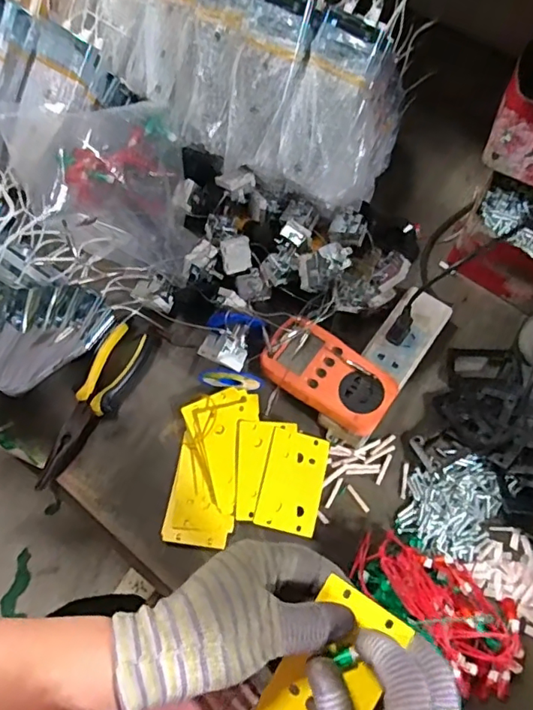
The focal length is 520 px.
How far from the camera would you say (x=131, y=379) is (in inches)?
21.58

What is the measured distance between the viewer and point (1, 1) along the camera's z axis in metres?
0.501

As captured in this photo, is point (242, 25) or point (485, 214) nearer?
point (242, 25)

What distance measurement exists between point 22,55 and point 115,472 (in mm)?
449

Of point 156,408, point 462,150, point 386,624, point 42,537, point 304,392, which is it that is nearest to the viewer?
point 386,624

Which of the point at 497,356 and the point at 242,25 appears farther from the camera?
the point at 497,356

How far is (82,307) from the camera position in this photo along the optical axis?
513mm

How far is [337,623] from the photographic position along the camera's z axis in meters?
0.305

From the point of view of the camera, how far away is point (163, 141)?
1.834 ft

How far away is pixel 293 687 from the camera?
0.323 m

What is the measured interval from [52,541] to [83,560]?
0.289 feet

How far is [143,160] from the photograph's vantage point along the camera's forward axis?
57.4 cm

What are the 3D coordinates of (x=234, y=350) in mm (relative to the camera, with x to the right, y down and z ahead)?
(-30, -5, 481)

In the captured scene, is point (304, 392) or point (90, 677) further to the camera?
point (304, 392)

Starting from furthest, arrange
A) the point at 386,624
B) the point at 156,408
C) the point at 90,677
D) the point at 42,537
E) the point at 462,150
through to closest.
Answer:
1. the point at 42,537
2. the point at 462,150
3. the point at 156,408
4. the point at 386,624
5. the point at 90,677

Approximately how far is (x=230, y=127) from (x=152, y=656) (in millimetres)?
477

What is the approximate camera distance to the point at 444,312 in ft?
1.803

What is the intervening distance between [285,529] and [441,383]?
225 millimetres

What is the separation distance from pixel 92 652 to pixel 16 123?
521 mm

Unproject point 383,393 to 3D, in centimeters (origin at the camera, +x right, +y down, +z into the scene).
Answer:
(10.9, 3.6, 48.2)

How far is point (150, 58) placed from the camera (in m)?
0.565

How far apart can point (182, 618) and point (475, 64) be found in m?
0.664

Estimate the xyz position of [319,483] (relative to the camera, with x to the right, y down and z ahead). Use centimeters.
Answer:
(5.3, 12.8, 51.3)
